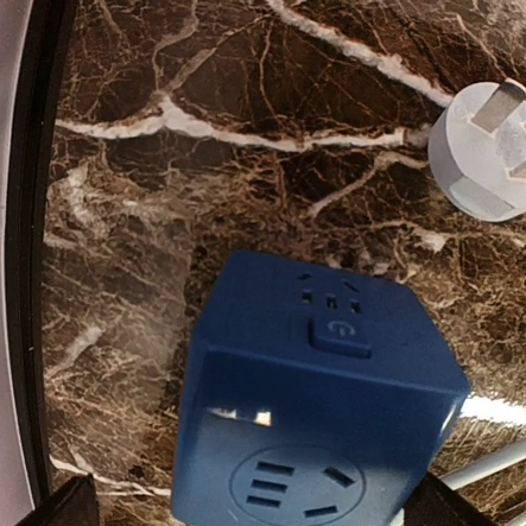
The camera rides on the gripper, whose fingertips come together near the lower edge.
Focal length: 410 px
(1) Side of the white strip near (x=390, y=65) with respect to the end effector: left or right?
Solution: I'd say right.
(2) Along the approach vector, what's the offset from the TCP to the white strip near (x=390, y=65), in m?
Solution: Approximately 0.055 meters.
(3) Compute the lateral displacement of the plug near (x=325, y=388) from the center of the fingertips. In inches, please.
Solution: From here, 0.5 inches right.
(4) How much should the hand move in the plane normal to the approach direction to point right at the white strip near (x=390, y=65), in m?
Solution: Move 0.038 meters right and 0.104 meters up.
